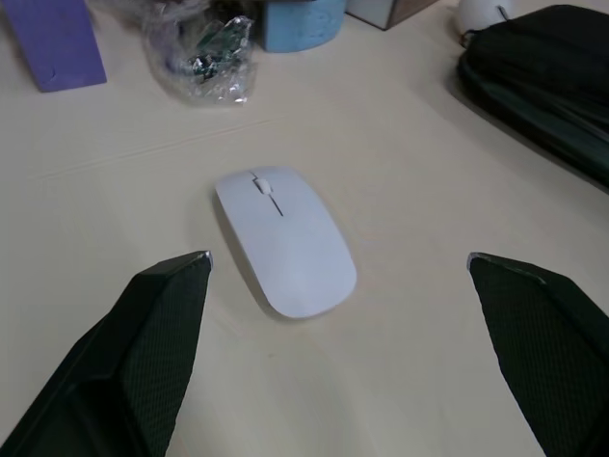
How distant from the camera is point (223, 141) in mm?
302

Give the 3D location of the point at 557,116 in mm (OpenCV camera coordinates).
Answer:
(212, -94, 312)

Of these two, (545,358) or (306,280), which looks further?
(306,280)

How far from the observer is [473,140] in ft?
1.090

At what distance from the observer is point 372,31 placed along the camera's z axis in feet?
1.489

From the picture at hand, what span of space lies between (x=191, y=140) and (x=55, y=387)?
266mm

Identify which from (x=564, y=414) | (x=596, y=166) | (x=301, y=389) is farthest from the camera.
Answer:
(x=596, y=166)

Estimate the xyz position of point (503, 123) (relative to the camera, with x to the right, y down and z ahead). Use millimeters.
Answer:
(188, -99, 354)

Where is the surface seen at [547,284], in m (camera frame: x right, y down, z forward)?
(0.048, 0.011, 0.073)

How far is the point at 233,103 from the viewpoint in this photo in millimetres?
329

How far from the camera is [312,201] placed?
0.786ft

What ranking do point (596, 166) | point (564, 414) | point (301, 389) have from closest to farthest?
point (564, 414)
point (301, 389)
point (596, 166)

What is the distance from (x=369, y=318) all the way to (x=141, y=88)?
0.923ft

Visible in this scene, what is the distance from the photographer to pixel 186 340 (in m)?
0.082

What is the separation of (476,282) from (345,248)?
12.7cm

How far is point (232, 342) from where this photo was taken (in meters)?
0.193

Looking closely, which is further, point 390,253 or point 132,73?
point 132,73

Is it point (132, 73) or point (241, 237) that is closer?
point (241, 237)

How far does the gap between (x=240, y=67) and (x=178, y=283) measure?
0.294 metres

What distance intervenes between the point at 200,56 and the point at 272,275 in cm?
21.5

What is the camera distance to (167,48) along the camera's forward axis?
32.0cm

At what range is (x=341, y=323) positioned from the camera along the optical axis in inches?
8.08
